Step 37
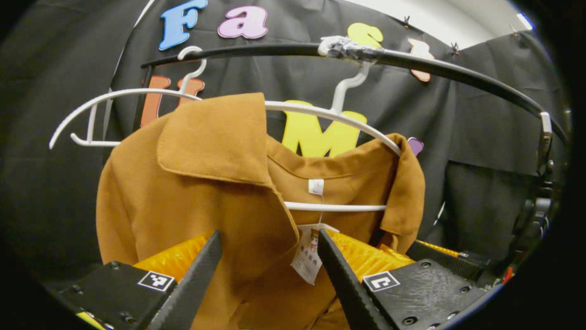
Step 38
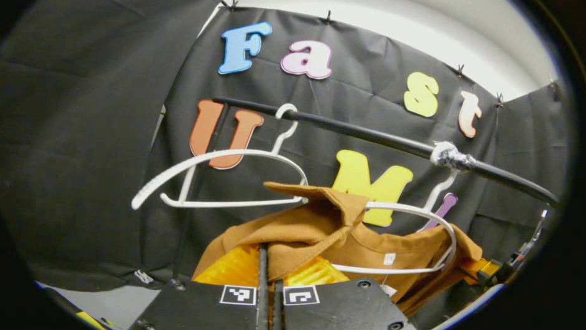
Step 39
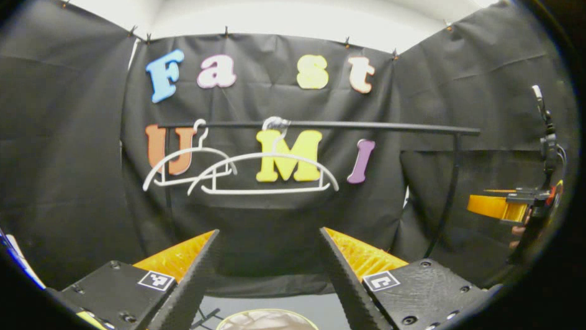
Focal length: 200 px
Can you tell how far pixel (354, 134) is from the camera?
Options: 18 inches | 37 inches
37 inches
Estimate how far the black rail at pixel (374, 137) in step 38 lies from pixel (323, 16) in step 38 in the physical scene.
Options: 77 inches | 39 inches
39 inches
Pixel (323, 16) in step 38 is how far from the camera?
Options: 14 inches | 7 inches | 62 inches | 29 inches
29 inches
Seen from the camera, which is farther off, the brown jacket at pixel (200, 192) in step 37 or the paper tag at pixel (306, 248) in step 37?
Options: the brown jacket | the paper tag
the paper tag
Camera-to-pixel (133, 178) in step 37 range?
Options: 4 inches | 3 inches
4 inches
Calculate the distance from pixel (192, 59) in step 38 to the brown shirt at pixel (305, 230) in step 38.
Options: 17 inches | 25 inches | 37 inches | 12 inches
37 inches
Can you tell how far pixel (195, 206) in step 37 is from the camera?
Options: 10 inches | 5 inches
5 inches
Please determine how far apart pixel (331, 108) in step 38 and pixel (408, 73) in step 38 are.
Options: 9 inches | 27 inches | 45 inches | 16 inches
16 inches
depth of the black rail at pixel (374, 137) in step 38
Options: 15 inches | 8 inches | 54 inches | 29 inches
8 inches
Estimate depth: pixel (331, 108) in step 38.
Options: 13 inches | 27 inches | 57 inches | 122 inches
27 inches
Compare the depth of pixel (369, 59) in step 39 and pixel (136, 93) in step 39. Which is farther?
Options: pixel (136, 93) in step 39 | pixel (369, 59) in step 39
pixel (369, 59) in step 39
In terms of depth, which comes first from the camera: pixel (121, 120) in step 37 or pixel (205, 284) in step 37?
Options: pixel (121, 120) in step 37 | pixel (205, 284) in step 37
pixel (205, 284) in step 37
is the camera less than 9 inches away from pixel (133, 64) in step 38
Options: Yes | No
No
